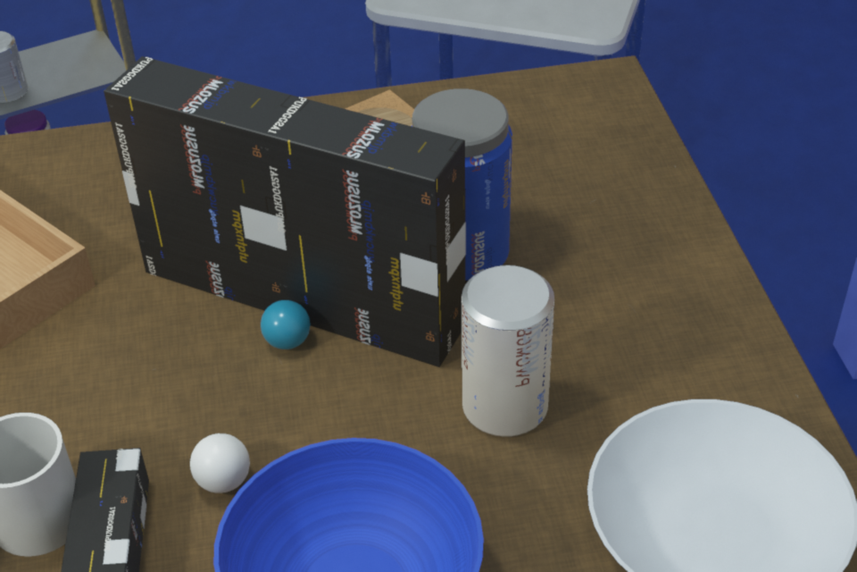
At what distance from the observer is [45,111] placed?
2.75 meters

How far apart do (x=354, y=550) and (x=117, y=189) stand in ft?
1.56

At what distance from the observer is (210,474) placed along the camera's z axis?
923mm

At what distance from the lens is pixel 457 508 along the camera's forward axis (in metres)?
0.88

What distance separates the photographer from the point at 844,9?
2.98 meters

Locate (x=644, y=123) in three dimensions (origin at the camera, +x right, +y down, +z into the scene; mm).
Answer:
(212, -159, 1269)

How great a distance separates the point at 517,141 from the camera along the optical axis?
125.2cm

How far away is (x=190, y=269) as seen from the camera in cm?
109.5

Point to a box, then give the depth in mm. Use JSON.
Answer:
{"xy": [295, 205], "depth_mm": 985}

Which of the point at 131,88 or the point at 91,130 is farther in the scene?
the point at 91,130

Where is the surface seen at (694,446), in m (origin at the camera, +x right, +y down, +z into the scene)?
(0.196, 0.118, 0.954)

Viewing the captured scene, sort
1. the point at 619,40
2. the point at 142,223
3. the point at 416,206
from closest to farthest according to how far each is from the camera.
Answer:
1. the point at 416,206
2. the point at 142,223
3. the point at 619,40

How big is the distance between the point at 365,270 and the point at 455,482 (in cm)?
19.9

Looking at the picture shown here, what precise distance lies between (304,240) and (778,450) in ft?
1.27

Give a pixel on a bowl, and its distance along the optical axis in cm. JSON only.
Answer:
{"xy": [720, 493], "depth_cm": 93.4}

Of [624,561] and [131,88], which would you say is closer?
[624,561]

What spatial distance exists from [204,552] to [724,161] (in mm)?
1874

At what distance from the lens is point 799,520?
0.91 meters

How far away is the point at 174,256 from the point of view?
3.585 ft
